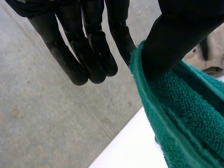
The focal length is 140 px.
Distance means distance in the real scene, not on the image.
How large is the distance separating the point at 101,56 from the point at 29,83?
1.990 feet

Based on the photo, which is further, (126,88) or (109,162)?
(126,88)

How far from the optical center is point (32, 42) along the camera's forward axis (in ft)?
2.117

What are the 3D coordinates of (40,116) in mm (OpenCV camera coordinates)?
(-323, 141, 616)

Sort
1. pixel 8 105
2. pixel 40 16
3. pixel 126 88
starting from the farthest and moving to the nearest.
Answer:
pixel 126 88 → pixel 8 105 → pixel 40 16

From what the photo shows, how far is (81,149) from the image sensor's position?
670 millimetres

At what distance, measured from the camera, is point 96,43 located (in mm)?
130

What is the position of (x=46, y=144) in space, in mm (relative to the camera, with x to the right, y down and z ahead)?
(-296, 266, 611)

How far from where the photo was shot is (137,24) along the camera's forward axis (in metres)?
0.844

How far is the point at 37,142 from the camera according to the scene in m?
0.598

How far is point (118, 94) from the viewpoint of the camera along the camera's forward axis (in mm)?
806

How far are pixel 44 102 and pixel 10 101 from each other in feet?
0.429

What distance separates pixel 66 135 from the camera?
2.132ft

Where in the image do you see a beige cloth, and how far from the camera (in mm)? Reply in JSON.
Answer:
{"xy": [210, 52], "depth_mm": 542}

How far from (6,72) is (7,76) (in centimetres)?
1.8

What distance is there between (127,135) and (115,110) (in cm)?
16.1

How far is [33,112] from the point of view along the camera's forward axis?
0.607 metres

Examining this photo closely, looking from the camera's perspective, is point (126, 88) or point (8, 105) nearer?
point (8, 105)
